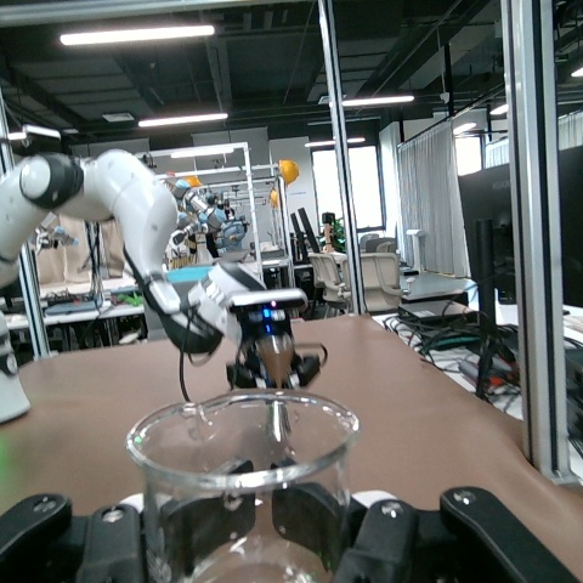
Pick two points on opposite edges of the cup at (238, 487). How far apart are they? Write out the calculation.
Physical span ≈ 4.4 cm
Endpoints: (145, 487), (346, 487)
Span in the image = 346 − 145 = 201 px
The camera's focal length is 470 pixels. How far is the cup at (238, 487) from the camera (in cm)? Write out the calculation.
Distance = focal length × physical span / span in the image = 470 × 4.4 / 201 = 10.3 cm
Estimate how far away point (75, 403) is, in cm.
111.0
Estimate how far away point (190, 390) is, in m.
1.11
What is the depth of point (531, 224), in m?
0.56
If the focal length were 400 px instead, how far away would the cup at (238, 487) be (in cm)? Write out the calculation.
Distance = focal length × physical span / span in the image = 400 × 4.4 / 201 = 8.8 cm
